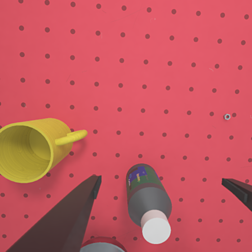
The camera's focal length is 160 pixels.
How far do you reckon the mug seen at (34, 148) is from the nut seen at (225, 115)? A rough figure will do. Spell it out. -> thirty-four centimetres
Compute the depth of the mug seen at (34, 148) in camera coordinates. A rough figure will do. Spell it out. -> twenty-seven centimetres
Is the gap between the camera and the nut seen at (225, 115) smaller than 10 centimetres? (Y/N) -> N
